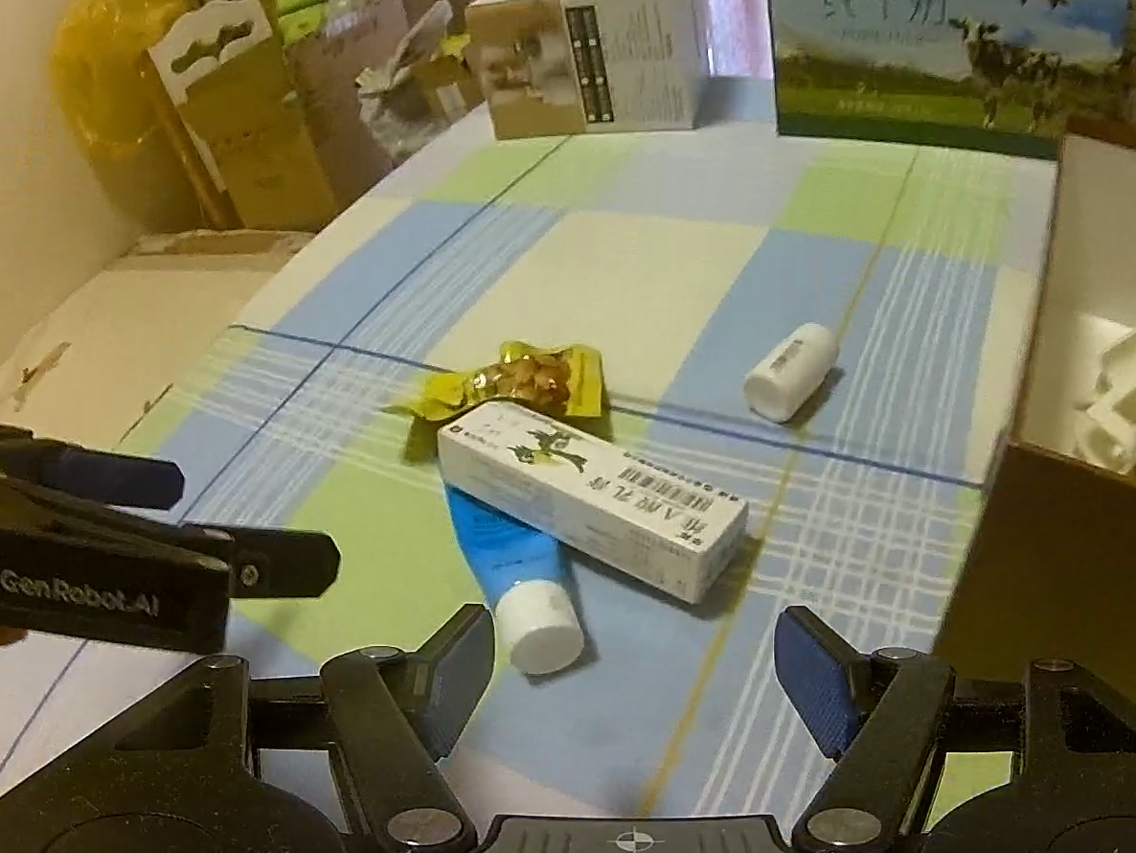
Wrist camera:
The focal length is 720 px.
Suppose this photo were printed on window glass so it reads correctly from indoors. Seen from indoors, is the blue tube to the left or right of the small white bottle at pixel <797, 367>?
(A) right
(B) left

B

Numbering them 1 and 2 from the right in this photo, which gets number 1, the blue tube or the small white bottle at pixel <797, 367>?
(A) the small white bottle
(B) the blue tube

A

